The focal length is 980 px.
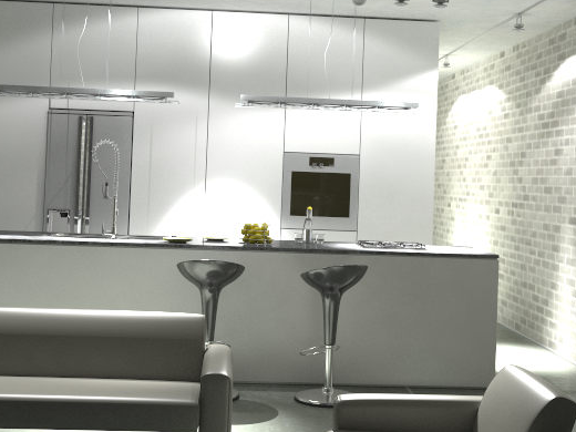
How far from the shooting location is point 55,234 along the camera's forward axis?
25.1 feet

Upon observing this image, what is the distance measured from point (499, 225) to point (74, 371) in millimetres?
6609

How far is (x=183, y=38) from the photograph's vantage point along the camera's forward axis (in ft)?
29.1

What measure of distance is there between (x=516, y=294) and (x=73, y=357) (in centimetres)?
598

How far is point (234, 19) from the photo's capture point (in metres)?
8.88

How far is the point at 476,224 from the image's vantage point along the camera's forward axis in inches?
466

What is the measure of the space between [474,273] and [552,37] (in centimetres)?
311

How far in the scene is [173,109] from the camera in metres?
8.89

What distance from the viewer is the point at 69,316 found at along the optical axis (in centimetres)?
538

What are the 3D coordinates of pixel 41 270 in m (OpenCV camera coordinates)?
(-1.74, 0.38, 6.99)

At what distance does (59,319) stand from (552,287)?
204 inches

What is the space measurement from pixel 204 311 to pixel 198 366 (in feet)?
4.22

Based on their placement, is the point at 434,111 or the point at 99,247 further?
the point at 434,111

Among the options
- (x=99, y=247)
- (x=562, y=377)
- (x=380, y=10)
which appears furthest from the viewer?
(x=380, y=10)

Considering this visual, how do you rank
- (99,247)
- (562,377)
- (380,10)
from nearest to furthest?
(99,247), (562,377), (380,10)

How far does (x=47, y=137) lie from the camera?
8.84 metres

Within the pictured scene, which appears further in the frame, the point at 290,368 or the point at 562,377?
the point at 562,377

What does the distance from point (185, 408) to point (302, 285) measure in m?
2.52

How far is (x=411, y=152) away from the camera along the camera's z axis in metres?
9.03

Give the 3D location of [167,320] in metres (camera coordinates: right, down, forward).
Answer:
(-0.65, 0.57, 5.41)

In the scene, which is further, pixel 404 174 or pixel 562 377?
pixel 404 174

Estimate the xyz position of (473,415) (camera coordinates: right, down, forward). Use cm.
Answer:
(80, 86, 432)

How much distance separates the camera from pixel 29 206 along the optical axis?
8.85 meters
